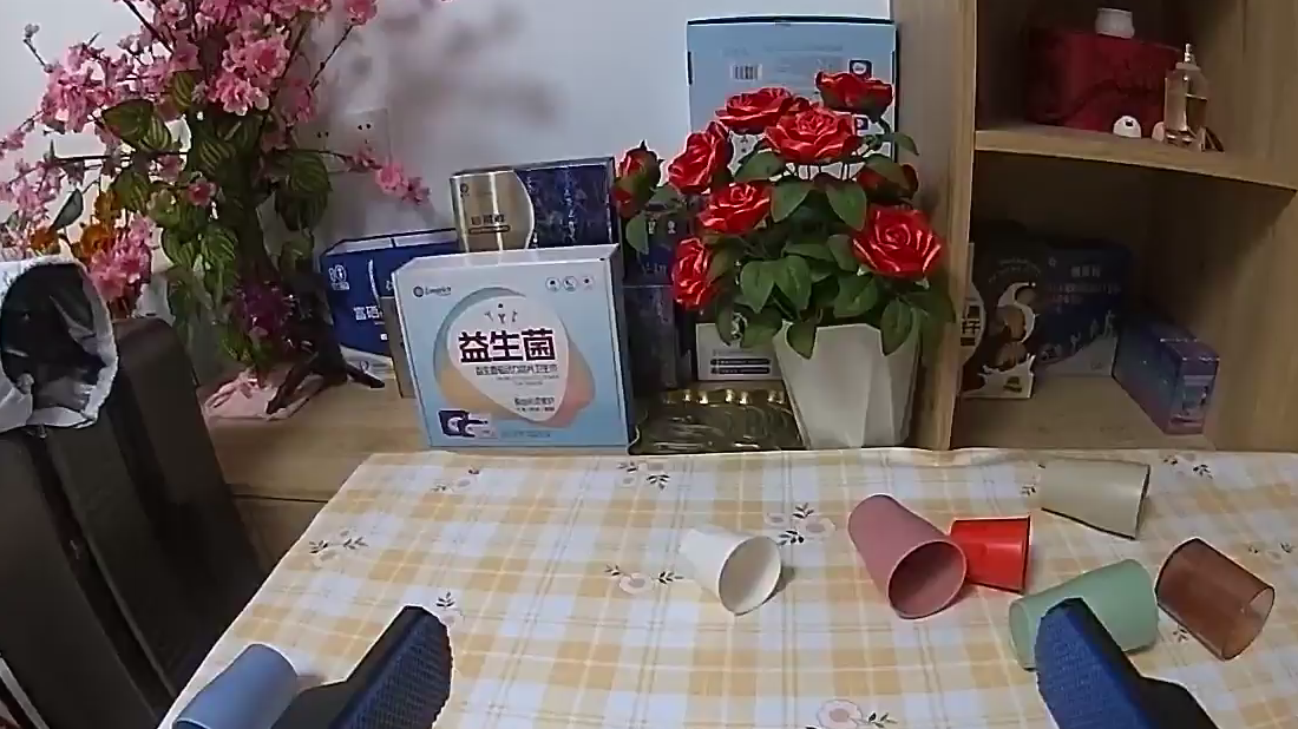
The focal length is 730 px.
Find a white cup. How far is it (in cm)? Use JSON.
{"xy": [740, 571], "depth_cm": 57.2}
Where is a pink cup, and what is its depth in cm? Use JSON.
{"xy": [917, 565], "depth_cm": 58.3}
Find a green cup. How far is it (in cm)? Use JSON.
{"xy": [1120, 592], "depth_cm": 46.7}
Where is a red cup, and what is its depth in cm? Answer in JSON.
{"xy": [995, 550], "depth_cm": 55.4}
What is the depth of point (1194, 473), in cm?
71.9
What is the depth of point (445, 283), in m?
0.791
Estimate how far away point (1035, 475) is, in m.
0.718
